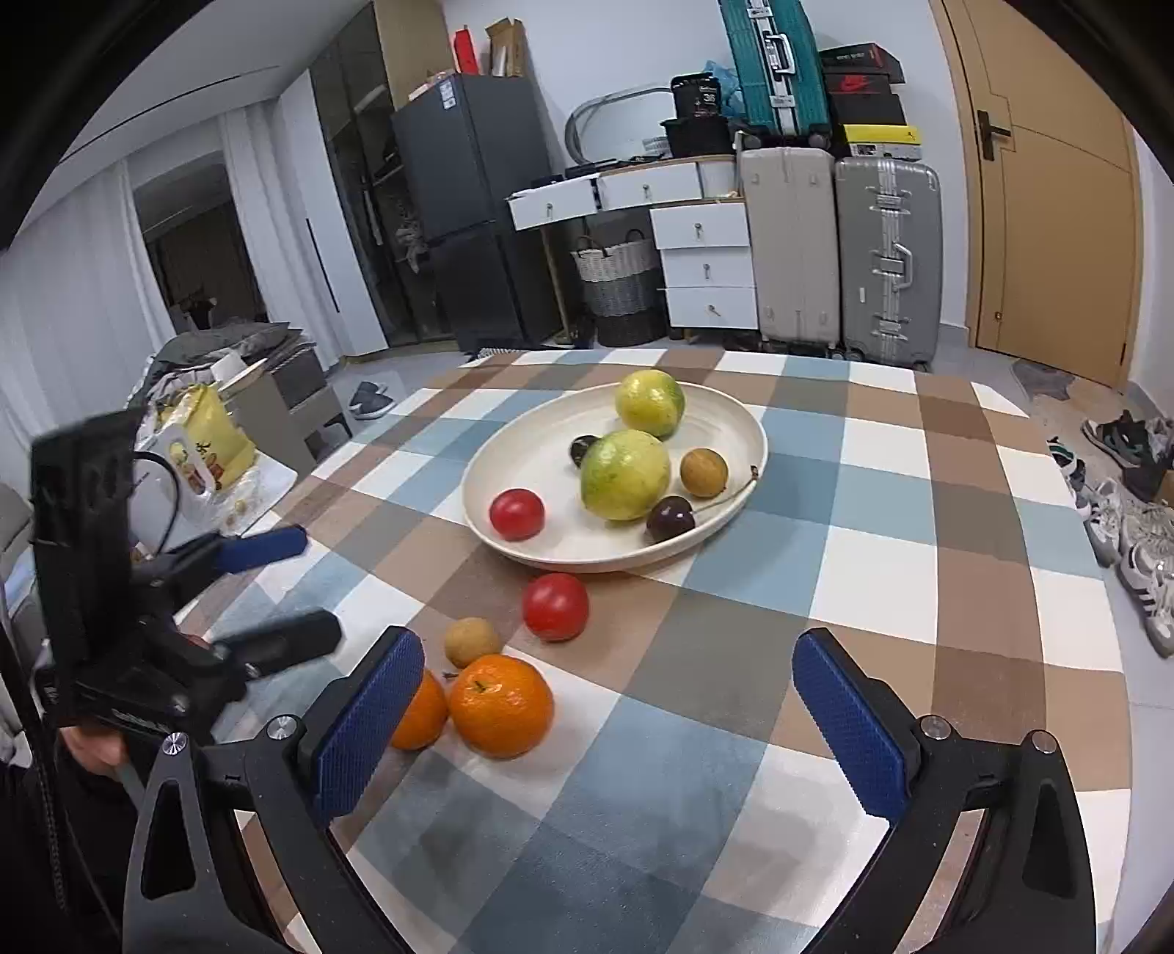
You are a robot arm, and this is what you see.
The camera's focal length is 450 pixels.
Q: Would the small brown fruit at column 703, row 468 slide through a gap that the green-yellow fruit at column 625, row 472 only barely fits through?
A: yes
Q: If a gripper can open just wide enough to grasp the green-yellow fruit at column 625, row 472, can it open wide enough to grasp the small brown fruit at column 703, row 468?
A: yes
